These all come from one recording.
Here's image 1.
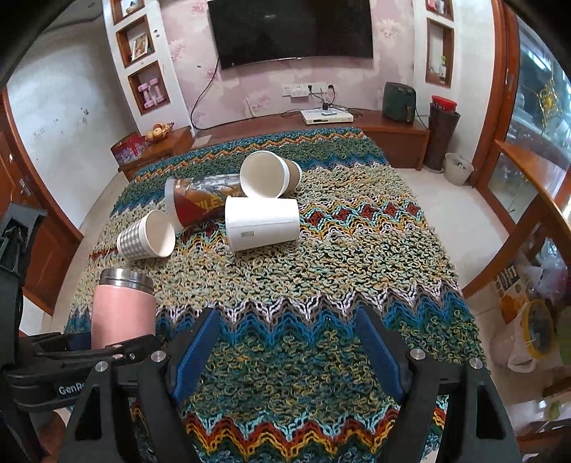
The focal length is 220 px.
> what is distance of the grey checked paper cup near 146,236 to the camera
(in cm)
25.3 centimetres
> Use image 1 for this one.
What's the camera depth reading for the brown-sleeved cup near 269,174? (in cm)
28.4 centimetres
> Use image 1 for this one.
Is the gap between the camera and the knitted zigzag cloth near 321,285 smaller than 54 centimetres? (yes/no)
yes
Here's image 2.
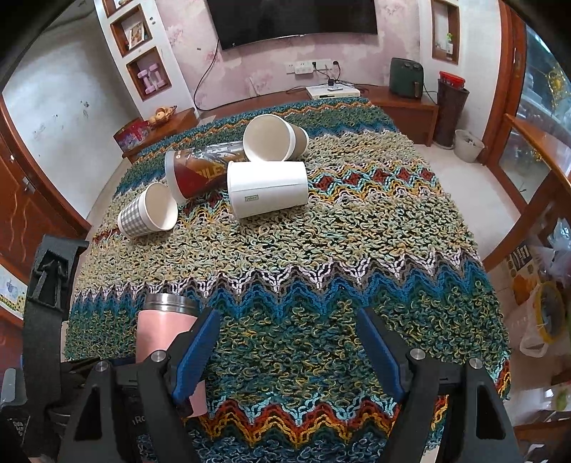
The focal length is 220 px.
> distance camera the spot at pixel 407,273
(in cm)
19.9 centimetres
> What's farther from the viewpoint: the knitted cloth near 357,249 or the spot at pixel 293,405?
the knitted cloth near 357,249
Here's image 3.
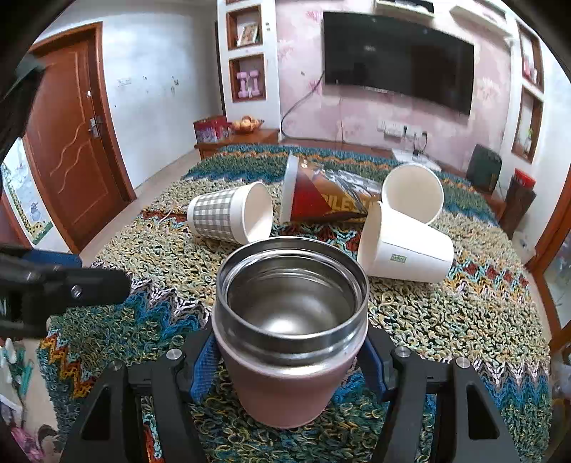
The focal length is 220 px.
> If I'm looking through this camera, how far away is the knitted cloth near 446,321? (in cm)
16.5 centimetres
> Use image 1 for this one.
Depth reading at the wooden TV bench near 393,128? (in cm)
118.9 centimetres
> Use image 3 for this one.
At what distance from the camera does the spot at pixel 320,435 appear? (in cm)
11.1 centimetres
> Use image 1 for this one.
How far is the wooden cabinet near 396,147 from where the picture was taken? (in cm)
130.6 centimetres
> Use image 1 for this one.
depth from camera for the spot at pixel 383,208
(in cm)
30.9 centimetres
